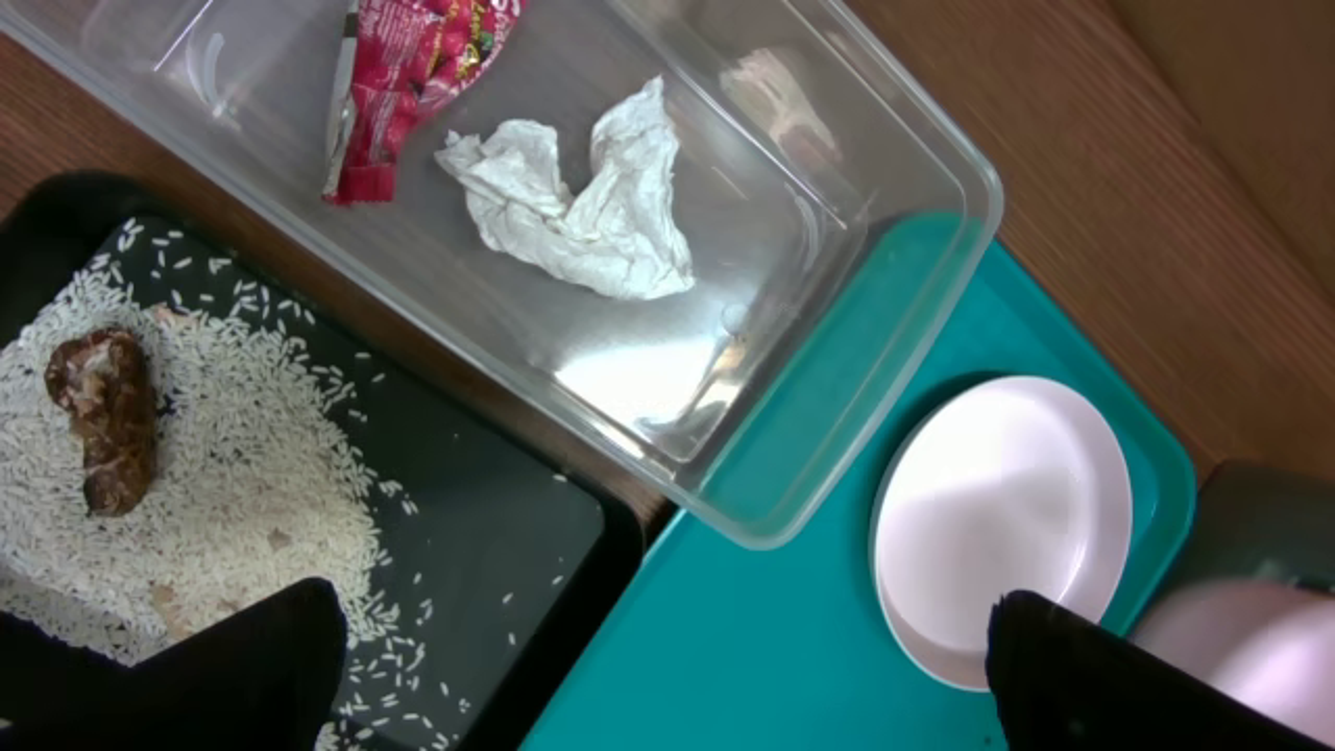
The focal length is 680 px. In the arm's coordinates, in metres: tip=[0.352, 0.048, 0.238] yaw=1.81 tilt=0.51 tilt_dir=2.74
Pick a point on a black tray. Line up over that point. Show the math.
Black tray: pixel (516, 528)
Going straight down, the gripper lands at: (509, 419)
Offset right in the image ≈ 0.002 m
Offset up in the image ≈ -0.053 m
Image right, in the arm's axes = (cos(yaw), sin(yaw)) = (cos(1.81), sin(1.81)) = (-0.237, 0.972)
Image up, in the arm's axes = (-sin(yaw), cos(yaw)) = (-0.972, -0.237)
Move = offset right * image right + offset up * image up = 0.002 * (-0.237, 0.972) + (-0.053) * (-0.972, -0.237) = (0.051, 0.015) m
Goal = tip + move = (0.352, 0.048) + (0.051, 0.015) = (0.403, 0.063) m
Distance to move = sqrt(0.051^2 + 0.015^2) = 0.053 m
Lined up before the move (within 0.02 m)? 0.053 >= 0.02, so no
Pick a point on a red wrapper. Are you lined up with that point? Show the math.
Red wrapper: pixel (424, 44)
Going straight down, the gripper lands at: (509, 419)
Offset right in the image ≈ -0.037 m
Offset up in the image ≈ 0.160 m
Image right, in the arm's axes = (cos(yaw), sin(yaw)) = (cos(1.81), sin(1.81)) = (-0.237, 0.972)
Image up, in the arm's axes = (-sin(yaw), cos(yaw)) = (-0.972, -0.237)
Move = offset right * image right + offset up * image up = -0.037 * (-0.237, 0.972) + 0.160 * (-0.972, -0.237) = (-0.147, -0.074) m
Goal = tip + move = (0.352, 0.048) + (-0.147, -0.074) = (0.205, -0.026) m
Distance to move = sqrt((-0.147)^2 + (-0.074)^2) = 0.165 m
Lined up (within 0.02 m)? 0.165 >= 0.02, so no
